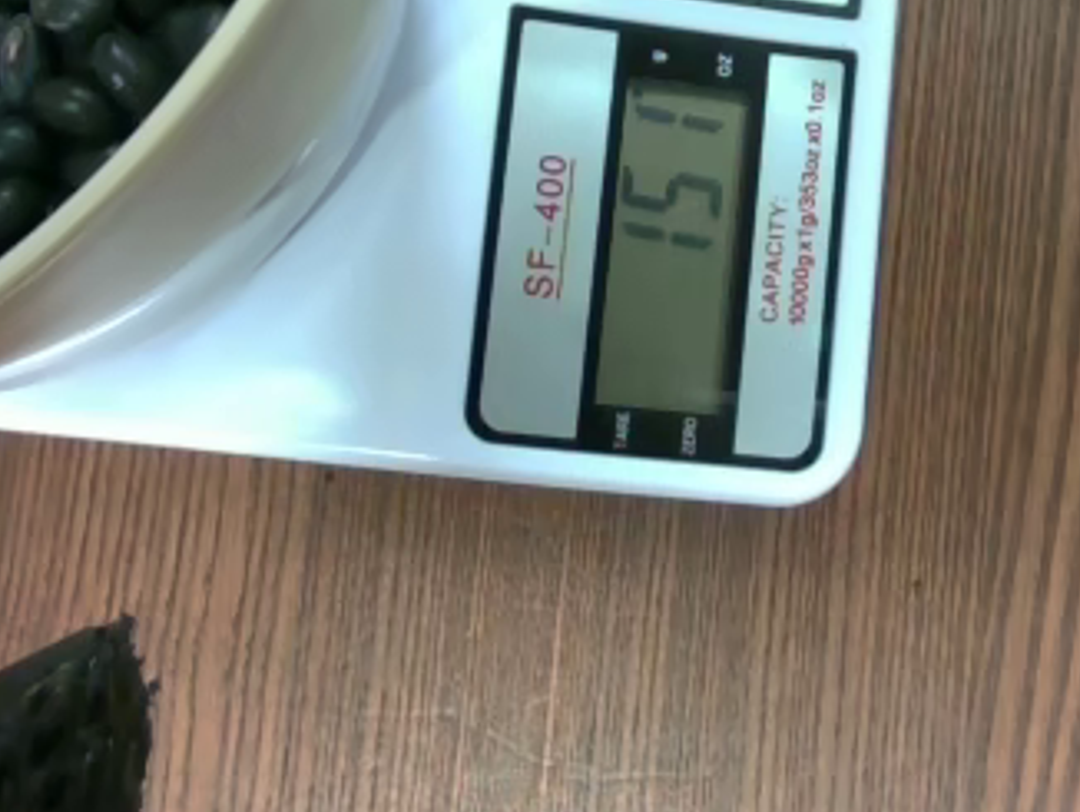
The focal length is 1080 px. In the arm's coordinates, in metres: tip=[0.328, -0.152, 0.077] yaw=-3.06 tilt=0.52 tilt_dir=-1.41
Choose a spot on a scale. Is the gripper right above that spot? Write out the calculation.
Scale: pixel (561, 299)
Spot straight below the gripper: (690, 548)
Error right in the image ~ -0.019 m
Error up in the image ~ 0.041 m
Image right, in the arm's axes = (cos(yaw), sin(yaw)) = (cos(-3.06), sin(-3.06)) = (-0.997, -0.082)
Image up, in the arm's axes = (-sin(yaw), cos(yaw)) = (0.082, -0.997)
Move = error right * image right + error up * image up = -0.019 * (-0.997, -0.082) + 0.041 * (0.082, -0.997) = (0.022, -0.039) m
New position = tip + move = (0.328, -0.152) + (0.022, -0.039) = (0.350, -0.191) m
Distance to move = sqrt(0.022**2 + (-0.039)**2) = 0.045 m
Lined up (within 0.02 m)? 0.045 >= 0.02, so no
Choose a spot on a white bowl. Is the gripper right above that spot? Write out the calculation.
White bowl: pixel (260, 117)
Spot straight below the gripper: (690, 548)
Error right in the image ~ -0.038 m
Error up in the image ~ 0.052 m
Image right, in the arm's axes = (cos(yaw), sin(yaw)) = (cos(-3.06), sin(-3.06)) = (-0.997, -0.082)
Image up, in the arm's axes = (-sin(yaw), cos(yaw)) = (0.082, -0.997)
Move = error right * image right + error up * image up = -0.038 * (-0.997, -0.082) + 0.052 * (0.082, -0.997) = (0.042, -0.049) m
New position = tip + move = (0.328, -0.152) + (0.042, -0.049) = (0.370, -0.201) m
Distance to move = sqrt(0.042**2 + (-0.049)**2) = 0.065 m
Lined up (within 0.02 m)? 0.065 >= 0.02, so no
